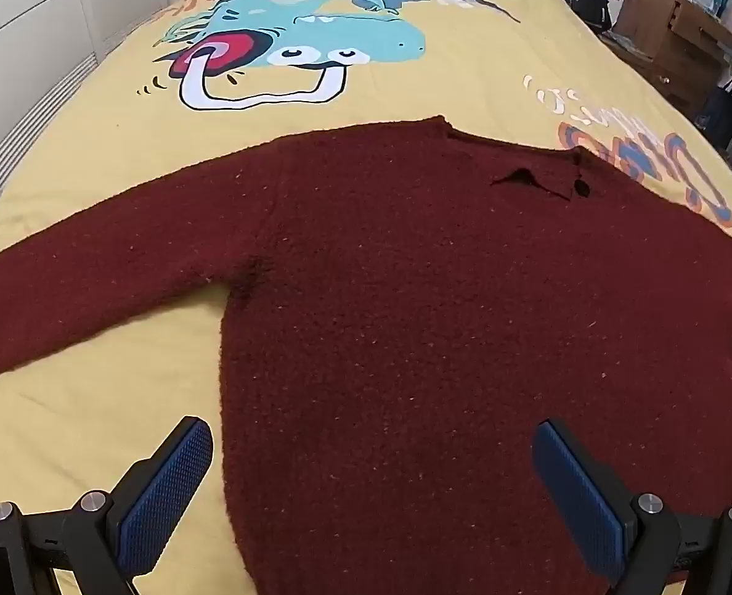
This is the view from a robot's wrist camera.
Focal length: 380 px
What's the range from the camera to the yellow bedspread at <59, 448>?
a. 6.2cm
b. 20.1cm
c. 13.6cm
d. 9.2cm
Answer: b. 20.1cm
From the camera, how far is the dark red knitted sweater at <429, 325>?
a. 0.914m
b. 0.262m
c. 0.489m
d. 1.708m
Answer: b. 0.262m
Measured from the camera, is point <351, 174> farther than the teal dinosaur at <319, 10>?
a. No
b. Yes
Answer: a. No
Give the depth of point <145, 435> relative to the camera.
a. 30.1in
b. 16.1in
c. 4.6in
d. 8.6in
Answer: d. 8.6in
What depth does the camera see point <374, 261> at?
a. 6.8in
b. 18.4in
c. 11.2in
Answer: c. 11.2in
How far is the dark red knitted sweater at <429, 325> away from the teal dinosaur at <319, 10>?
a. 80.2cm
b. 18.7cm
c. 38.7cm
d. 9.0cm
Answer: a. 80.2cm
